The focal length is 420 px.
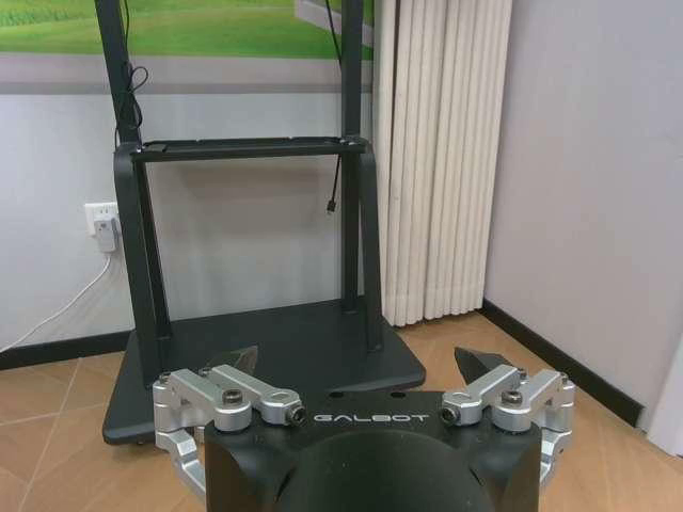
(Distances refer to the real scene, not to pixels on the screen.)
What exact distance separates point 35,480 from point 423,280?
103.0 centimetres

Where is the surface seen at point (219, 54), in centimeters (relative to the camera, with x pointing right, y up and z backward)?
(-29.0, 50.4, -101.9)

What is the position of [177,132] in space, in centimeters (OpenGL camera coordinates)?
(-40.4, 32.2, -105.4)

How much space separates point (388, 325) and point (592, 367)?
51.4 cm

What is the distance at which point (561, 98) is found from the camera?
1005 millimetres

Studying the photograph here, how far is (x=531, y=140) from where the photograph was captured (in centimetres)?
111.2

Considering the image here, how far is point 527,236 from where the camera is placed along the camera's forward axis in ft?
3.859

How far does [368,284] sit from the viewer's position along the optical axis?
1011 millimetres

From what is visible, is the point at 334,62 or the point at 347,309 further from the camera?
the point at 347,309

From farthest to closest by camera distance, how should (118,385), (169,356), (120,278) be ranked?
(120,278) > (169,356) > (118,385)

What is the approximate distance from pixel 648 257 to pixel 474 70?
2.010 feet

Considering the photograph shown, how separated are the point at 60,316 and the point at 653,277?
1431 mm

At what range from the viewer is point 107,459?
2.769 ft

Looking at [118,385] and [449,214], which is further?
[449,214]

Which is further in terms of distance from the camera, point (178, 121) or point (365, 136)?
point (365, 136)

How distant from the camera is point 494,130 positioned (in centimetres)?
117.2

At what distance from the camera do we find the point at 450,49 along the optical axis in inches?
41.44

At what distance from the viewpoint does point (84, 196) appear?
1.037 metres

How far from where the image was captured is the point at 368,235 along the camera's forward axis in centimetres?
98.9

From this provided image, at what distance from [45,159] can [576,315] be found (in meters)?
1.355

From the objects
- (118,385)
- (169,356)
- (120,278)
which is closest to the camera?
(118,385)

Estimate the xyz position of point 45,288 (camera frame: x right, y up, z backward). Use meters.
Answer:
(-0.763, -0.075, -1.082)

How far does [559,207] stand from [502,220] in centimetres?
21.4
